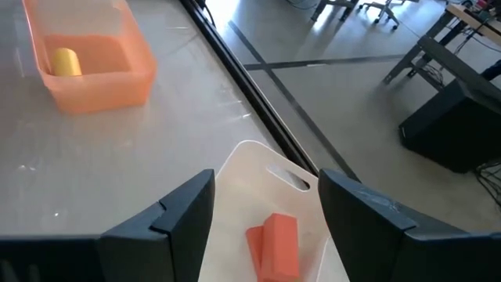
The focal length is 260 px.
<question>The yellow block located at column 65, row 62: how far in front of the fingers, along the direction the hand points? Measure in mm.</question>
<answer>243</answer>
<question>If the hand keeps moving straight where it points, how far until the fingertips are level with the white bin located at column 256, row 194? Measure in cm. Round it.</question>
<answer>18</answer>
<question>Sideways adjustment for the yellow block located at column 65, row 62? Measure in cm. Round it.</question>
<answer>left 25</answer>
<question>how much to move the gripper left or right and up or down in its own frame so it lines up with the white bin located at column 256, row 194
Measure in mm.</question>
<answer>left 1; down 126</answer>
